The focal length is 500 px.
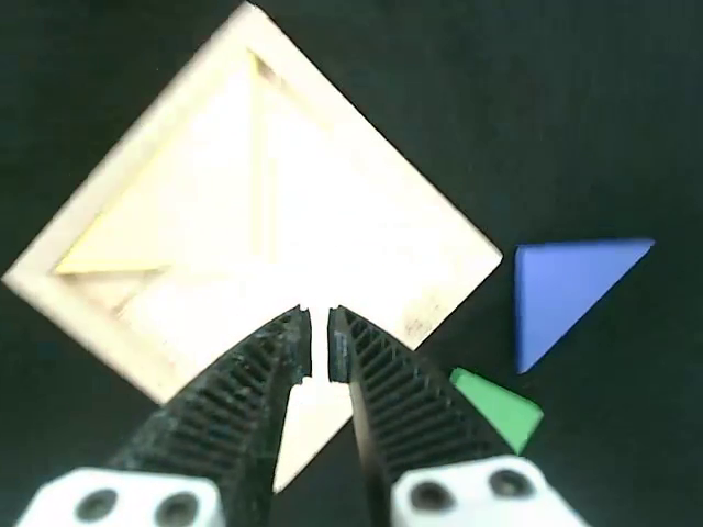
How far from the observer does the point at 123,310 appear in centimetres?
17.5

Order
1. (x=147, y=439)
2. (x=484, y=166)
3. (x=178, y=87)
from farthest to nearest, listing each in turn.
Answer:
(x=484, y=166) > (x=178, y=87) > (x=147, y=439)

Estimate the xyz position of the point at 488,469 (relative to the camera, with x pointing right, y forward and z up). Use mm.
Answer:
(22, 78, -33)

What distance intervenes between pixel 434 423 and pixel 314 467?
118 millimetres

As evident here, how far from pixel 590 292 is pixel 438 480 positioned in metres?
0.14

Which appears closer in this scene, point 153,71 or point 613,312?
point 153,71

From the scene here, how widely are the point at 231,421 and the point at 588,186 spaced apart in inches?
6.14

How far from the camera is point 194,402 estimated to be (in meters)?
0.10

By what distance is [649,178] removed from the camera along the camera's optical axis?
0.19 metres

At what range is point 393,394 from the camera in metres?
0.10

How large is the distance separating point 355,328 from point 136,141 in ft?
0.32

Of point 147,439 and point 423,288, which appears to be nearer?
point 147,439

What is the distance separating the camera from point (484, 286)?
187 mm

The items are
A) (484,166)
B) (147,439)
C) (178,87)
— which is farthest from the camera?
(484,166)

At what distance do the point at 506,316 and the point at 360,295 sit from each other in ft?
0.19

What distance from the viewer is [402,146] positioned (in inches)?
6.93

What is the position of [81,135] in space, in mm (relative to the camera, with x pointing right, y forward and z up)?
(-86, 164, 39)

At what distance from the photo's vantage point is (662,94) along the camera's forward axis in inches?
7.16

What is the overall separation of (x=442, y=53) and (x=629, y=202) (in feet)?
0.29

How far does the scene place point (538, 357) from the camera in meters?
0.19

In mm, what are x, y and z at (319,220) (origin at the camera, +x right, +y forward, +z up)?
(-9, 177, 13)

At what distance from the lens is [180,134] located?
0.16 meters

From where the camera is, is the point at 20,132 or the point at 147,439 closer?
the point at 147,439
